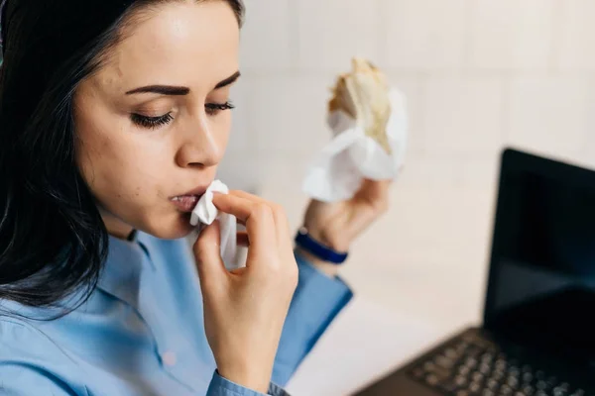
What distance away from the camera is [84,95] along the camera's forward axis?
1.71ft

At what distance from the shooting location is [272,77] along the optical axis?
1127 millimetres

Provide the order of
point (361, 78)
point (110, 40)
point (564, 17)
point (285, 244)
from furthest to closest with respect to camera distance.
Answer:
point (564, 17)
point (361, 78)
point (285, 244)
point (110, 40)

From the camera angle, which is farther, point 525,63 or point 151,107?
point 525,63

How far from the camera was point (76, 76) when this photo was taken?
1.67ft

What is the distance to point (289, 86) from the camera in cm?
114

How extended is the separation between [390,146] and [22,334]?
437 millimetres

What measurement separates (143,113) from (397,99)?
0.36 m

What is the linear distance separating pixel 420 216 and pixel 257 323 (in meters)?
0.68

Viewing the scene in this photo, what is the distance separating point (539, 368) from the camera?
76cm

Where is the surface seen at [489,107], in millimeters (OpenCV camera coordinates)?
(334, -158, 1128)

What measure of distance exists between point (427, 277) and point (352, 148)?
38 centimetres

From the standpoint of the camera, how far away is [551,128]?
113 cm

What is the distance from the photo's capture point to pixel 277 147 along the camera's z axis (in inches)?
46.7

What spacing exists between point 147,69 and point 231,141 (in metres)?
0.65

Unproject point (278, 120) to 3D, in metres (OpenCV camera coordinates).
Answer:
(-0.03, -0.14, 1.17)

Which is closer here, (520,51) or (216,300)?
(216,300)

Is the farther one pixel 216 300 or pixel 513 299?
pixel 513 299

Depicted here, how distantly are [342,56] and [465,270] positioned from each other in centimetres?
42

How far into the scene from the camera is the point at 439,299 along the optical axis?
39.3 inches

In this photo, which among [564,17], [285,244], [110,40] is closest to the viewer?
[110,40]

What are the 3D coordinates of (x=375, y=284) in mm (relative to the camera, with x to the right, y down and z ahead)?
(126, 140, 1047)

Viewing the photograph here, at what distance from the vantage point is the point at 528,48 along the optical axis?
3.57 ft
